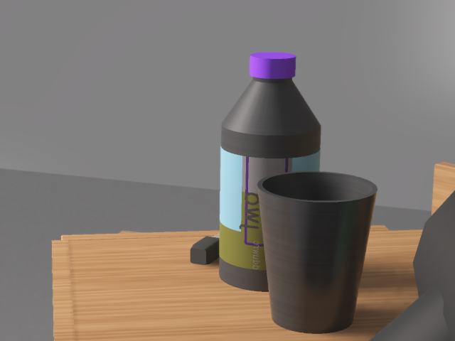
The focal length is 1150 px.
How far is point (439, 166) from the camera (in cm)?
110.6
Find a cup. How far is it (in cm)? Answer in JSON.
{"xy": [315, 246], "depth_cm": 66.7}
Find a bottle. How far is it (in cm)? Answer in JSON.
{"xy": [257, 153], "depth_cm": 73.5}
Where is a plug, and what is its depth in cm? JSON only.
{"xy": [205, 250], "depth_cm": 80.1}
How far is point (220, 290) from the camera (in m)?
0.759
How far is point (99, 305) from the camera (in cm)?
72.7
